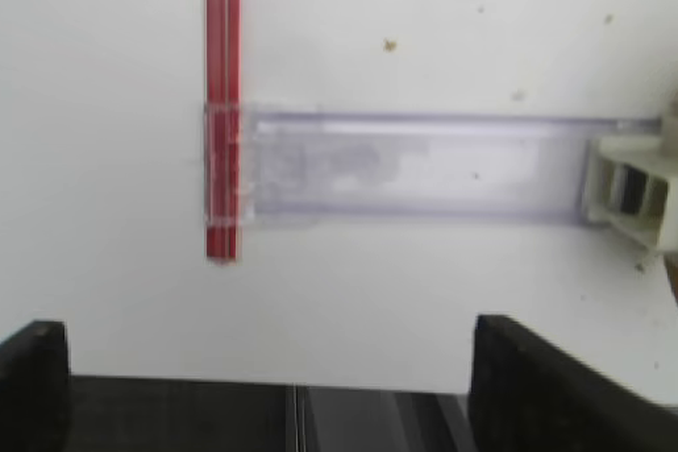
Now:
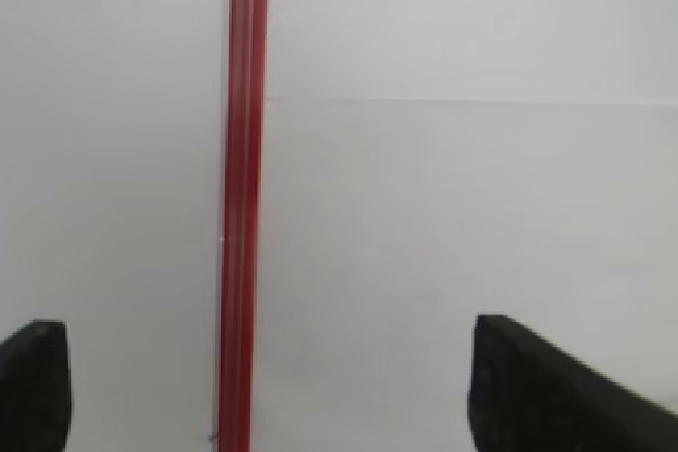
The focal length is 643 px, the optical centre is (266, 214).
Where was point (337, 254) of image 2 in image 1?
out of view
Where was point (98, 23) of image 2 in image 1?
out of view
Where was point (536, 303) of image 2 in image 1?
out of view
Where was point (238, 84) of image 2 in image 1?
out of view
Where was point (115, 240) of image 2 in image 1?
out of view
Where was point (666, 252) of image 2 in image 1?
out of view
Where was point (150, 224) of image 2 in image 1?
out of view
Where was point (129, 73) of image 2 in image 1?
out of view
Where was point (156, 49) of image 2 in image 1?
out of view
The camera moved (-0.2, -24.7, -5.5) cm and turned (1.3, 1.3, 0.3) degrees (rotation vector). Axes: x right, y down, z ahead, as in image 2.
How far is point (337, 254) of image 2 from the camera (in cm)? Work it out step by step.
Match in image 1: out of view, so can't triangulate
Depth ≈ 20.1 cm
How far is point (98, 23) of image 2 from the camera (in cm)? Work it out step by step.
Match in image 1: out of view, so can't triangulate
Depth ≈ 18.3 cm
